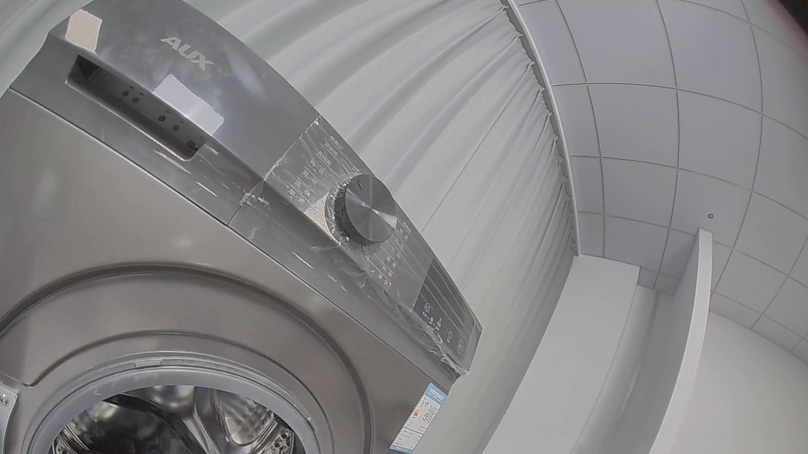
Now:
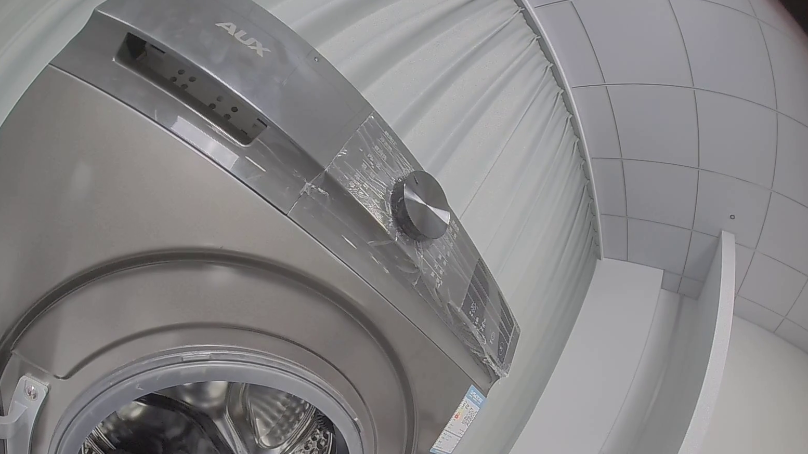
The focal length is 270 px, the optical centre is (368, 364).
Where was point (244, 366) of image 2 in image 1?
[195, 371]
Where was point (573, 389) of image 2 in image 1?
[549, 382]
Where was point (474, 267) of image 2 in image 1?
[428, 268]
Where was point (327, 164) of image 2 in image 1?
[266, 174]
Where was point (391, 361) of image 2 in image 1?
[342, 362]
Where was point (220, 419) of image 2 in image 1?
[189, 419]
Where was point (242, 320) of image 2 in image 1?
[190, 327]
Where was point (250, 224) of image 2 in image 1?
[192, 236]
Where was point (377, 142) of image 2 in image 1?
[321, 148]
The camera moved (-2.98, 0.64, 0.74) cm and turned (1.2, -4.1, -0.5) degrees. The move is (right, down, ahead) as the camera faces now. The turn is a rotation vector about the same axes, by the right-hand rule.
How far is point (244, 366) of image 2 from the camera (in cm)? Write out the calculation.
Same point in image 1: (195, 371)
Lens distortion: too large to triangulate
Depth by eye ~ 18.7 cm
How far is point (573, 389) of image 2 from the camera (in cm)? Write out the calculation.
Same point in image 1: (549, 382)
Lens distortion: too large to triangulate
Depth by eye ~ 207.0 cm
